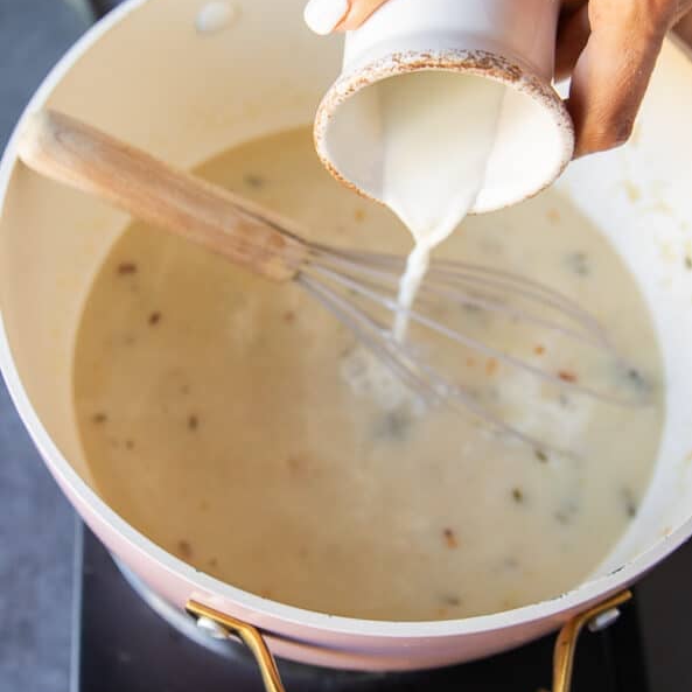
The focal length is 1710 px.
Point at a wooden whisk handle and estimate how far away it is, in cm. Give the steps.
Pixel: (160, 194)
Edge pixels: (22, 128), (302, 261)
Size in pixels = √((302 - 22)² + (261 - 128)²) = 310 px
True size ≈ 10.4 cm
Depth = focal length · true size / size in pixels = 1710 · 10.4 / 310 = 57.4 cm
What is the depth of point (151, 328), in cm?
68.3
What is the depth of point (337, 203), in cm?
72.2
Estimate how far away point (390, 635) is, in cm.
50.6
